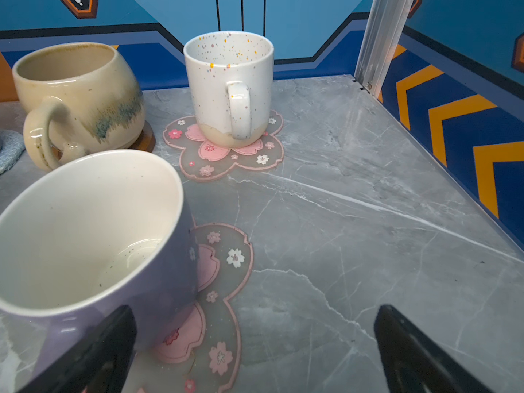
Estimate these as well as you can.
| hand lateral shift for the lavender cup at x=82, y=237 | 116 mm left. |
| hand lateral shift for the brown disc at x=146, y=141 | 127 mm left. |
| hand lateral shift for the pink flower coaster at x=216, y=162 | 46 mm left. |
| axial distance tip to the brown disc at x=146, y=141 | 208 mm. |
| fingertip plane to the lavender cup at x=82, y=237 | 66 mm. |
| gripper advance to level with the pink flower coaster at x=216, y=162 | 189 mm. |
